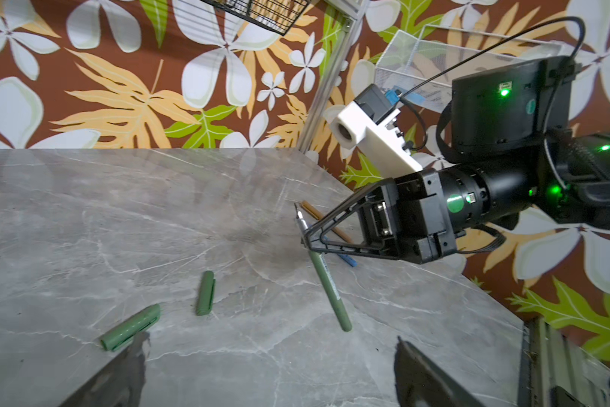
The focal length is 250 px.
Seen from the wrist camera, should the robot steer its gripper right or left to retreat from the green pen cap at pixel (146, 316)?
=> Right.
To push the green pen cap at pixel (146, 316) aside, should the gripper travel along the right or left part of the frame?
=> Left.
